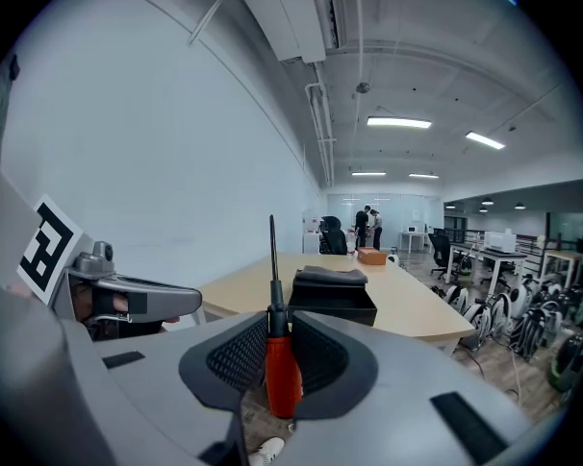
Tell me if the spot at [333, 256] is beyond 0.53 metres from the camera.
yes
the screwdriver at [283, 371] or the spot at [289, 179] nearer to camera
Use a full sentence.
From the camera's viewpoint, the closer of the screwdriver at [283, 371] and the spot at [289, 179] is the screwdriver at [283, 371].
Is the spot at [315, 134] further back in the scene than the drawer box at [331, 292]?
yes
